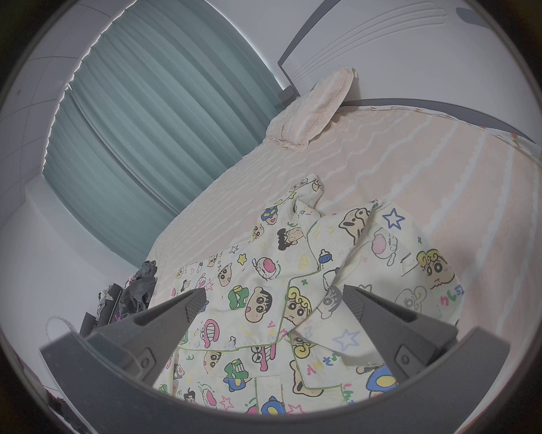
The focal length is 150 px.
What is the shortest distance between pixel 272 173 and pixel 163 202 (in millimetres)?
1545

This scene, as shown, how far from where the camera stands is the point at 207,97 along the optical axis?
103.1 cm

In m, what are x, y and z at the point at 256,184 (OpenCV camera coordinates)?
(-0.053, -0.124, 0.538)

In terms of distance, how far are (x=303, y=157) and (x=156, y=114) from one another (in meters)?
1.52

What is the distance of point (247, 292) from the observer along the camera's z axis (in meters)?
0.23

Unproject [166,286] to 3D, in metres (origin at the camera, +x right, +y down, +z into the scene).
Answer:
(-0.404, 0.265, 0.458)

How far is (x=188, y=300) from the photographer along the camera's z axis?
71mm

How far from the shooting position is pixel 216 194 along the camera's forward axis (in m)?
0.83

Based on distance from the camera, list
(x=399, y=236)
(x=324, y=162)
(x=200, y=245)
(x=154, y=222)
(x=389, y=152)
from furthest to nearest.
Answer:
(x=154, y=222) → (x=200, y=245) → (x=324, y=162) → (x=389, y=152) → (x=399, y=236)

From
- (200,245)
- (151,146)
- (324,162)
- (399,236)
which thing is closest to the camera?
(399,236)

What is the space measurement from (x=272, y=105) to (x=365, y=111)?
1.12 meters

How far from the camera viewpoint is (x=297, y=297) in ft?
0.55

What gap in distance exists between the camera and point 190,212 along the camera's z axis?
0.98m

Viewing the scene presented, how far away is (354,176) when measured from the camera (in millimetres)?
260

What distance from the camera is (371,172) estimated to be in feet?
0.78

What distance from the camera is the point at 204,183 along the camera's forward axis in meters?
1.47

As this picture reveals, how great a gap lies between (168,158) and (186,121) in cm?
41.0

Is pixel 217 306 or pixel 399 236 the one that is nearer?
pixel 399 236

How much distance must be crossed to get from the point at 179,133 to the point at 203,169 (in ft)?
1.44

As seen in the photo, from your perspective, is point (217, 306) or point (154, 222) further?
point (154, 222)

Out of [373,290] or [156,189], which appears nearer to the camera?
[373,290]

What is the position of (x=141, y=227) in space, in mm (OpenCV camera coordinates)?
(-1744, 130, 1573)

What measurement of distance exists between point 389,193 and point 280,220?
0.20 metres
